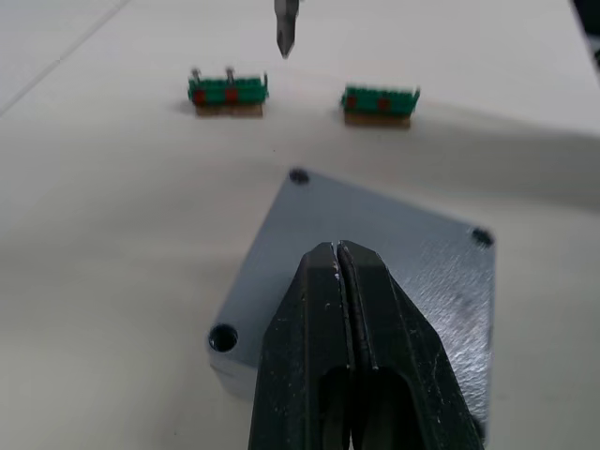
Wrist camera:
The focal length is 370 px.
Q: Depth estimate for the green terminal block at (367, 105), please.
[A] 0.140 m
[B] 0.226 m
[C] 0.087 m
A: B
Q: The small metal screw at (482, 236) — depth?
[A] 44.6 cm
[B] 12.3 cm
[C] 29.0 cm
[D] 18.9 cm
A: B
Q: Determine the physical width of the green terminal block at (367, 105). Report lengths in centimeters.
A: 2.1 cm
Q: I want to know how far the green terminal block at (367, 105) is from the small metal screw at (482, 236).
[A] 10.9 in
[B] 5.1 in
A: B
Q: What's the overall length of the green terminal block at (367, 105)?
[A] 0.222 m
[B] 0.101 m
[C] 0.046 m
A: C
